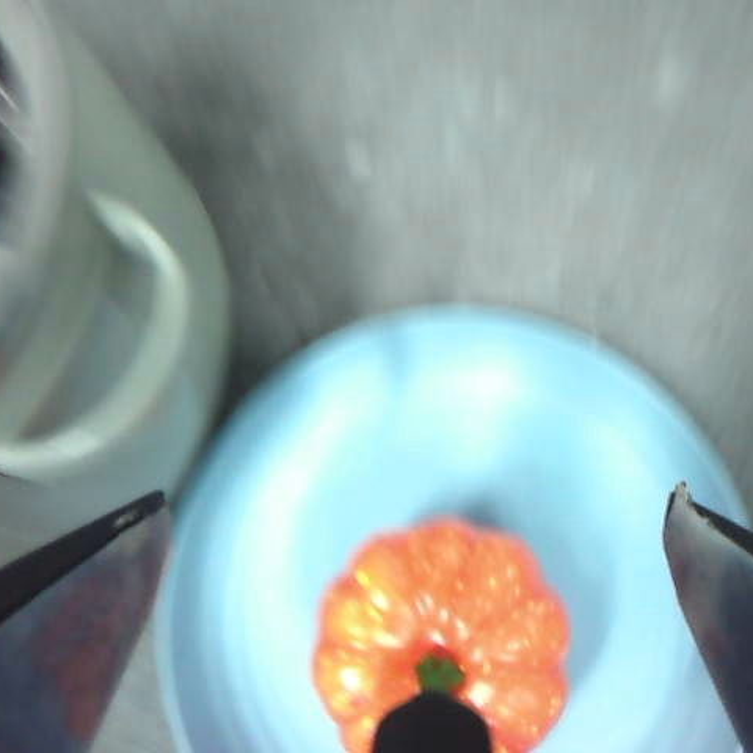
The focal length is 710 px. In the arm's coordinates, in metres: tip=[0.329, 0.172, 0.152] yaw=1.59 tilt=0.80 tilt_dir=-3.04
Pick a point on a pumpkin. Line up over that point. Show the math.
Pumpkin: at (443, 629)
Going straight down, the gripper lands at: (441, 575)
Gap right in the picture: about 0.000 m
Gap up in the picture: about -0.014 m
Picture right, in the arm's axes = (cos(yaw), sin(yaw)) = (cos(1.59), sin(1.59)) = (-0.019, 1.000)
Picture up, in the arm's axes = (-sin(yaw), cos(yaw)) = (-1.000, -0.019)
Move = gap right * picture right + gap up * picture up = 0.000 * (-0.019, 1.000) + (-0.014) * (-1.000, -0.019) = (0.014, 0.000) m
Goal = tip + move = (0.329, 0.172) + (0.014, 0.000) = (0.343, 0.172) m
Distance to move = sqrt(0.014^2 + 0.000^2) = 0.014 m
Lined up before moving (within 0.02 m)? 0.014 < 0.02, so yes
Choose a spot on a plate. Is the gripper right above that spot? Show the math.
Plate: at (440, 408)
Going straight down, the gripper lands at: (441, 575)
Gap right in the picture: about -0.003 m
Gap up in the picture: about 0.073 m
Picture right, in the arm's axes = (cos(yaw), sin(yaw)) = (cos(1.59), sin(1.59)) = (-0.019, 1.000)
Picture up, in the arm's axes = (-sin(yaw), cos(yaw)) = (-1.000, -0.019)
Move = gap right * picture right + gap up * picture up = -0.003 * (-0.019, 1.000) + 0.073 * (-1.000, -0.019) = (-0.073, -0.004) m
Goal = tip + move = (0.329, 0.172) + (-0.073, -0.004) = (0.256, 0.168) m
Distance to move = sqrt((-0.073)^2 + (-0.004)^2) = 0.073 m
Lined up (within 0.02 m)? 0.073 >= 0.02, so no
